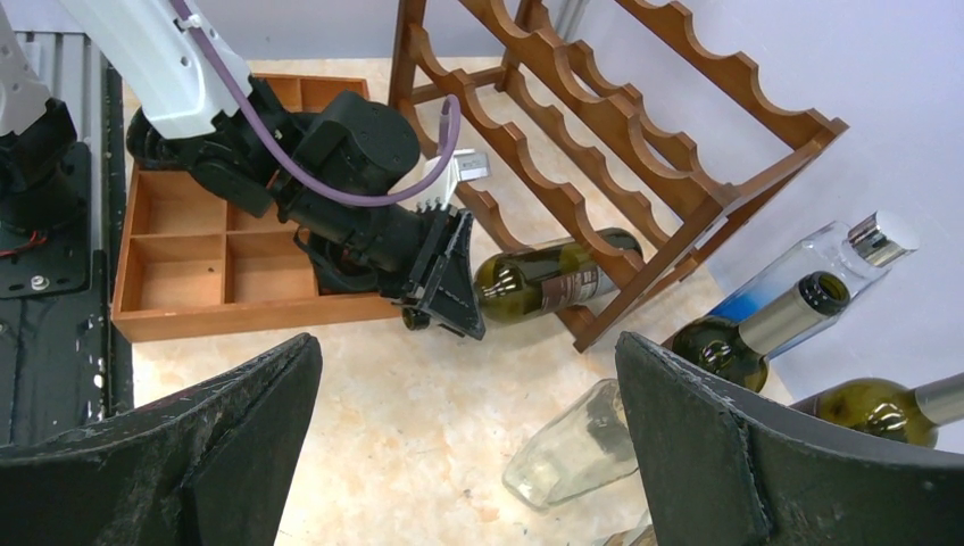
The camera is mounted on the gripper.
In gripper-forward terms, how far away is the labelled bottle near (858,250) from the tips?
Answer: Approximately 14.7 cm
With 10 cm more along my pointing direction, would I still be short of the wine rack near (711,204)?
Answer: Yes
What's the range from the camera to the dark green wine bottle near (724,346)?
Answer: Approximately 37.0 cm
what's the side-to-side gap from the fingers to the dark green wine bottle near (724,346)
Answer: Right: 18.8 cm
